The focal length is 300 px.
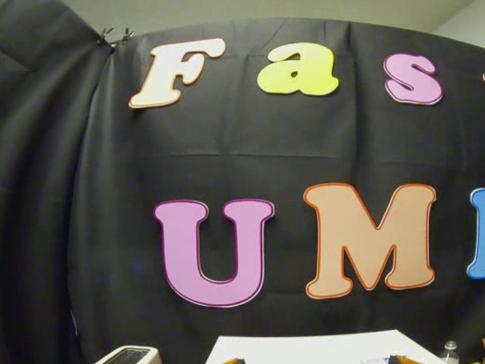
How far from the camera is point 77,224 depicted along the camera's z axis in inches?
28.00

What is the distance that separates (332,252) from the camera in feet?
2.086

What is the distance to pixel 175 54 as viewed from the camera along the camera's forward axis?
2.834 feet

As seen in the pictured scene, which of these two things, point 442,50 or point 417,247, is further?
point 442,50

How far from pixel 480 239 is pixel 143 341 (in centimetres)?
96.5

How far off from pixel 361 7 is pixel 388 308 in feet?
5.677

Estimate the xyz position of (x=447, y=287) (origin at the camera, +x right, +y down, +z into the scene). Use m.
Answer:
(0.519, 0.295, 0.577)

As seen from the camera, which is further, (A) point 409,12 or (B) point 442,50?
(A) point 409,12

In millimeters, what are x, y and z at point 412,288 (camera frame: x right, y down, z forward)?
(412, 293, 592)

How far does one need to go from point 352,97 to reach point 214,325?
765mm

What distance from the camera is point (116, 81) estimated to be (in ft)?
2.782

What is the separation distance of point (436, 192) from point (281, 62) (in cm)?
60.5

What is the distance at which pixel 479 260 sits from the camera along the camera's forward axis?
57.0cm

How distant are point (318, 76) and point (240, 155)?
351 millimetres

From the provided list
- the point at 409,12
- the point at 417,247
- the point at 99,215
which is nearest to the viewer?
the point at 417,247

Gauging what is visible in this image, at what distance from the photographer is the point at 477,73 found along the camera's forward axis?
0.708 metres

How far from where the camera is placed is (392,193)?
2.149 ft

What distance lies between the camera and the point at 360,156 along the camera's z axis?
704mm

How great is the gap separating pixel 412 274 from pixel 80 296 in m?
0.875

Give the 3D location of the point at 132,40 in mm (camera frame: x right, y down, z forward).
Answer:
(-431, -594, 917)

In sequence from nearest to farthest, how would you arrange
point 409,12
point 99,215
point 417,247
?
1. point 417,247
2. point 99,215
3. point 409,12

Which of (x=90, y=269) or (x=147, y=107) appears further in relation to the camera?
(x=147, y=107)

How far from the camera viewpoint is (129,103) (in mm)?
823
